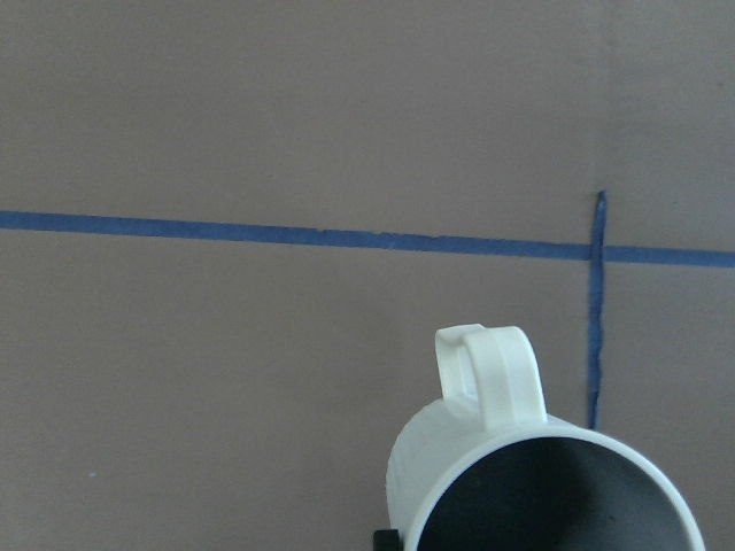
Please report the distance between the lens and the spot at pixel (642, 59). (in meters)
0.332m

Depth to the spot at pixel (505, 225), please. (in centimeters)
32.5cm

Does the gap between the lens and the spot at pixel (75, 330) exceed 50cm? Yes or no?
No

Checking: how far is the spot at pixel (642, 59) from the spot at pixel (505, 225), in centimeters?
13.7cm

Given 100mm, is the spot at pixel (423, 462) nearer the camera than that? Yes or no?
No

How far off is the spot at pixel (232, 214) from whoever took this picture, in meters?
0.309m

